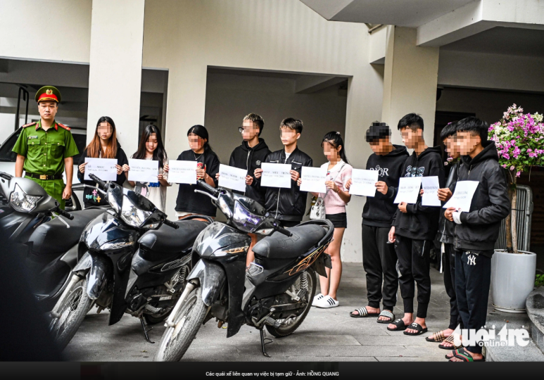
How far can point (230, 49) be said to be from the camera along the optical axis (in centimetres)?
712

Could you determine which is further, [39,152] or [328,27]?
[328,27]

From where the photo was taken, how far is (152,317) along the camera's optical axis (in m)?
3.81

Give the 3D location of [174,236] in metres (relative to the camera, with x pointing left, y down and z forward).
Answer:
(0.65, 0.31, 3.58)

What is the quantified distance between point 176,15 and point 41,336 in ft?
21.9

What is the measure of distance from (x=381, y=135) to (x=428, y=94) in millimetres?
2331

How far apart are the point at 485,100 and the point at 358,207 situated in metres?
4.74

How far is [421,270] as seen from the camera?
411 cm

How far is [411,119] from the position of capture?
13.5 ft

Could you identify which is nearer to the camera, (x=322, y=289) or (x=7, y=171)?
(x=322, y=289)

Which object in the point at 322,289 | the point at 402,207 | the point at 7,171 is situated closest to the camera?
the point at 402,207

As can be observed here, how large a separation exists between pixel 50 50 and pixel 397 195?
4949 millimetres

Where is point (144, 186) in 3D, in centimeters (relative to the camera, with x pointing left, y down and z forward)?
(114, -3, 482)

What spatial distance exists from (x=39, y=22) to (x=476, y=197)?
19.0ft

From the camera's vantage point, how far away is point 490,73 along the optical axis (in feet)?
26.2

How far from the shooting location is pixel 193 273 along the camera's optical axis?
3.03 metres

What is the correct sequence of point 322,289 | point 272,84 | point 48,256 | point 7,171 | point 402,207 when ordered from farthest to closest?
point 272,84 → point 7,171 → point 322,289 → point 402,207 → point 48,256

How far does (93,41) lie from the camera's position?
4910 millimetres

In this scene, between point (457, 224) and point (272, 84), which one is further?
point (272, 84)

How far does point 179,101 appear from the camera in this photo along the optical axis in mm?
6949

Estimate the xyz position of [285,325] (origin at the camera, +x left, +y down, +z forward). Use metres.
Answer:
(-0.10, 0.97, 3.85)

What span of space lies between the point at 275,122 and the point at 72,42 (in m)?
4.90

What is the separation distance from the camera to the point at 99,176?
4.69m
